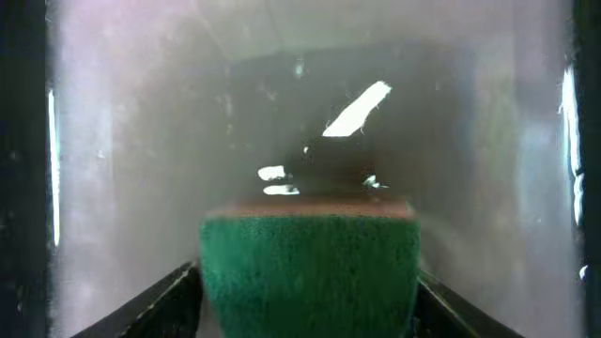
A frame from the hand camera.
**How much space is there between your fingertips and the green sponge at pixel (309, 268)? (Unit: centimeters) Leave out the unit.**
2.9

